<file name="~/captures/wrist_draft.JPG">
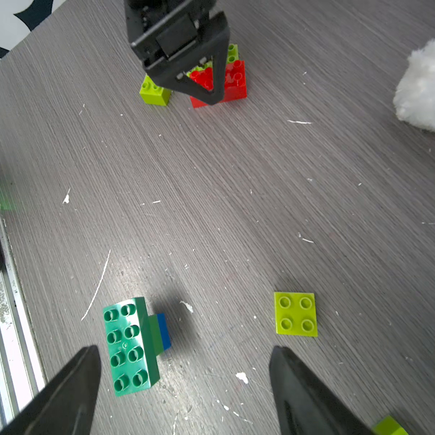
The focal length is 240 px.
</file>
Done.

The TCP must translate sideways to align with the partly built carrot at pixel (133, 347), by forty-seven millimetres to the left.
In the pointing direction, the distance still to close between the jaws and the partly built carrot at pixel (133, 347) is sixty-eight millimetres.
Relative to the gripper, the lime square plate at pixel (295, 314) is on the right.
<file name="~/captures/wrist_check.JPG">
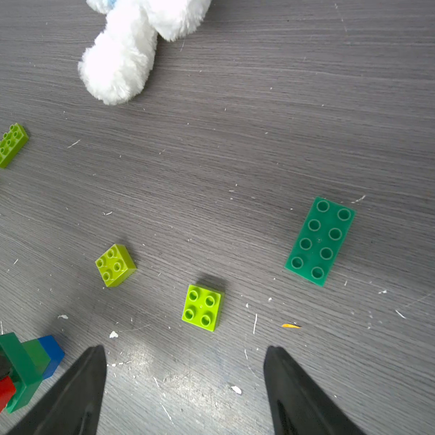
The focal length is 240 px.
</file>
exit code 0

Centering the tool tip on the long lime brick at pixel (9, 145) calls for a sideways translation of two hundred eighty-nine millimetres to the left.
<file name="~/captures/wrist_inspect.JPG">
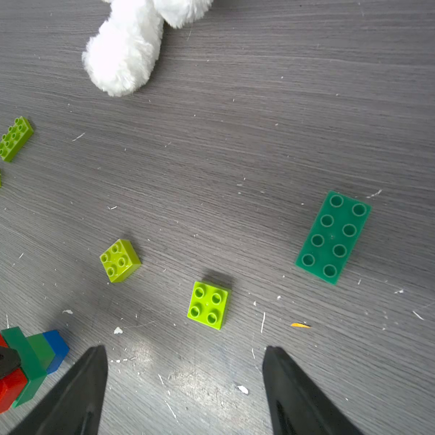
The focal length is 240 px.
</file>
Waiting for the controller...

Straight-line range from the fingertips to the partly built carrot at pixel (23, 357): two hundred thirty-nine millimetres.
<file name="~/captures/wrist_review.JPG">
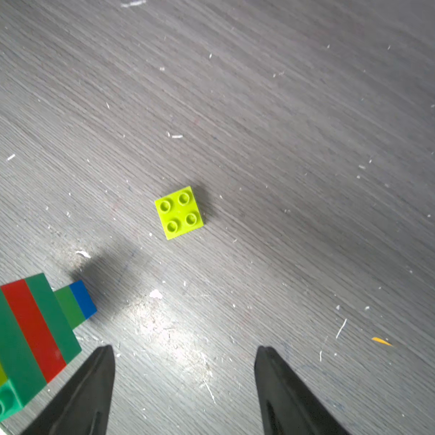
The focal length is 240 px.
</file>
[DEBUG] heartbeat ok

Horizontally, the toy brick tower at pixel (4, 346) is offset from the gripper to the left.
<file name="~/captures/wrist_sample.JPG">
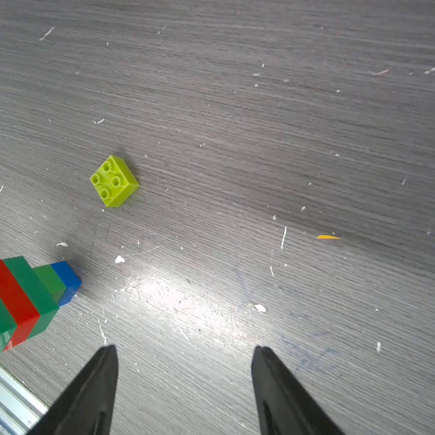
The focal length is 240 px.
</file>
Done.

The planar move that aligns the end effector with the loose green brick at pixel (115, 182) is seventy millimetres to the left and seventeen millimetres up.
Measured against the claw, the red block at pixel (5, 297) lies left.
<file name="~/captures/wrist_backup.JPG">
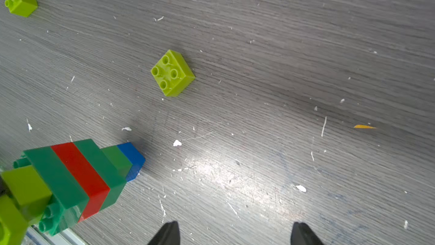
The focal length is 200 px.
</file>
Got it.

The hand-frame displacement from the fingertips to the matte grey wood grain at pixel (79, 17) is two hundred twenty-two millimetres to the left, seventy-six millimetres up and two hundred forty-three millimetres forward.
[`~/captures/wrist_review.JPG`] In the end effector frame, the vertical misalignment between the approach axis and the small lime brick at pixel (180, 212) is six millimetres up.
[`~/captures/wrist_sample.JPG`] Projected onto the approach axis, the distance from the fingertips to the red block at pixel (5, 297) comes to eighty-four millimetres.
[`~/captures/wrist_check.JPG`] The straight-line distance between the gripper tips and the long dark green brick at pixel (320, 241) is one hundred fifty-three millimetres.
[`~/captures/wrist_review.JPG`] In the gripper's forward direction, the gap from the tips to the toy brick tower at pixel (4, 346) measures twenty-six millimetres.
